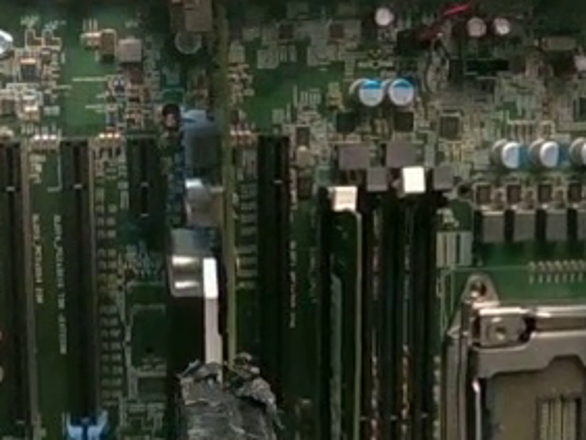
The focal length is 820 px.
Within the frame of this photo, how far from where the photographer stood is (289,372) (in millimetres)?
272

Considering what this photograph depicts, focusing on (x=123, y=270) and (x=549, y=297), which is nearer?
(x=123, y=270)

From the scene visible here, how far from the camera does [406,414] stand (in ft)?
0.92

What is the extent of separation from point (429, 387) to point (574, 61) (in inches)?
4.46

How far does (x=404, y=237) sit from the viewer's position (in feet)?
0.88

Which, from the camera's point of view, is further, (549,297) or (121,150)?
(549,297)

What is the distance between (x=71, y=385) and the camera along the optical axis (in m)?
0.26

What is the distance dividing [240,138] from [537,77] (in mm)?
98

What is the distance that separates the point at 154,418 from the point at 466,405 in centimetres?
10.2

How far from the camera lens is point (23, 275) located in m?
0.25

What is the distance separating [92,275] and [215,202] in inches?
3.05

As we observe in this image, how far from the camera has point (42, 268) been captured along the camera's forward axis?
0.25 meters

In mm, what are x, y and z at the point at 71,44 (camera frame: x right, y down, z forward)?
(-68, -54, 245)

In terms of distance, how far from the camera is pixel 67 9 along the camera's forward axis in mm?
242

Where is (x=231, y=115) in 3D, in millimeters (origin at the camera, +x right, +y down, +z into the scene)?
(-20, -33, 257)

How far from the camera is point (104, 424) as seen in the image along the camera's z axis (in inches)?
10.27

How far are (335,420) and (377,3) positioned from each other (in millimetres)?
133

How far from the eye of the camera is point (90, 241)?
0.817 feet

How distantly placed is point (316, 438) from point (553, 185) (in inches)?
4.44

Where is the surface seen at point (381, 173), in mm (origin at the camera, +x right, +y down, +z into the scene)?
(26, -14, 251)
